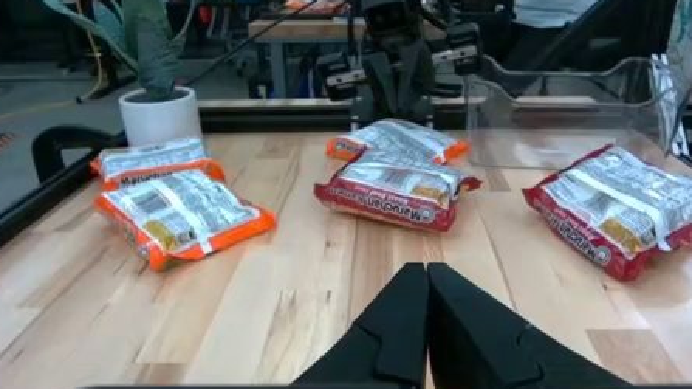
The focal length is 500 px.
Q1. What's the sideways correction so the jaws line up with the noodle packet at pixel <181, 217> in centimetres? Positive means right.
A1. -19.2

Q2. how far ahead of the gripper tips is the noodle packet at pixel <181, 217> along its axis
Measure in centimetres.
A2. 33.0

